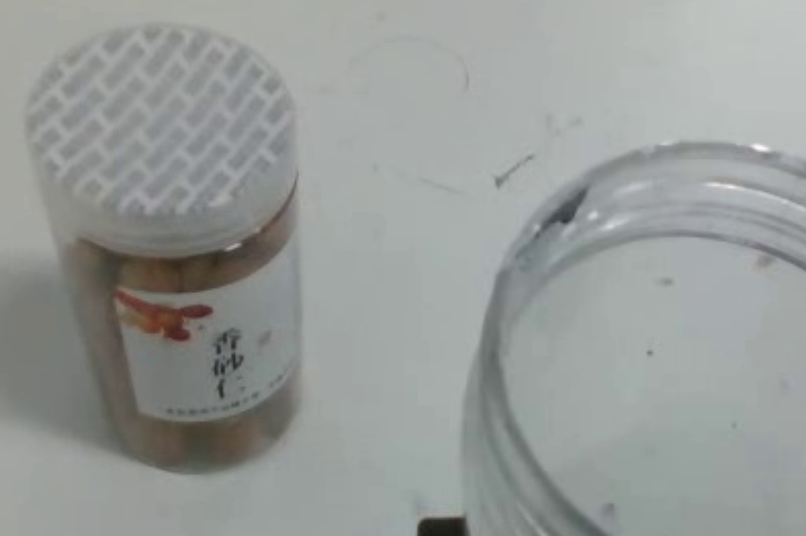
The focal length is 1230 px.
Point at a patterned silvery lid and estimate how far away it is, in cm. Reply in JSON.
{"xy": [160, 125], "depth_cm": 29.7}
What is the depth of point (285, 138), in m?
0.297
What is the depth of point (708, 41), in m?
0.504
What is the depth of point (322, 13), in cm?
49.5
